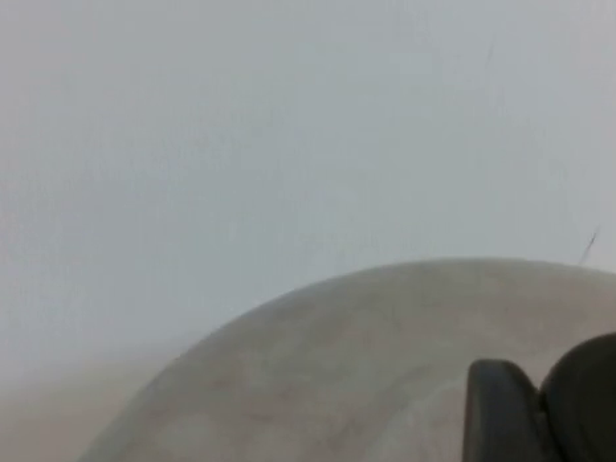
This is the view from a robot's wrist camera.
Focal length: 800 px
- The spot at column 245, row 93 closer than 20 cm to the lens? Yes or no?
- no
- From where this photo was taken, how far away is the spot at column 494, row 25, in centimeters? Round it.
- ~34 cm
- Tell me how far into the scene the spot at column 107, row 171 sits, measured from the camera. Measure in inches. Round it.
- ~12 in
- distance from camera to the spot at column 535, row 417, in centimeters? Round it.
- ~9 cm
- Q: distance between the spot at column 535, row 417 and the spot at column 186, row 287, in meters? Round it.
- ~0.27 m
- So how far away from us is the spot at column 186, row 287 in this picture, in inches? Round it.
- ~14 in
